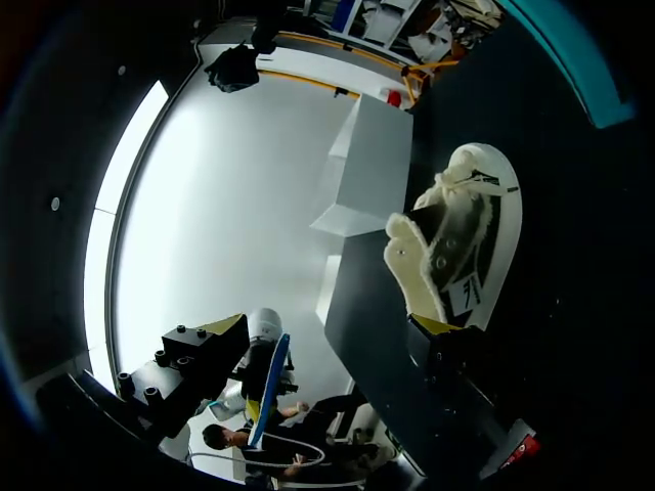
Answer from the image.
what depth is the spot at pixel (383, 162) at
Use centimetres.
Estimated at 41.3 cm.
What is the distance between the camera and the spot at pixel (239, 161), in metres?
I'd estimate 1.500 m.
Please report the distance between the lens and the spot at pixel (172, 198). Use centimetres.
Somewhere near 139.1 cm.
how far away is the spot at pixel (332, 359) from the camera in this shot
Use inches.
About 63.9 in.
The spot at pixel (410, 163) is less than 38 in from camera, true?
yes
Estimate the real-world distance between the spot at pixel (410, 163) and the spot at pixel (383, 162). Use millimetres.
That's roughly 69 mm.
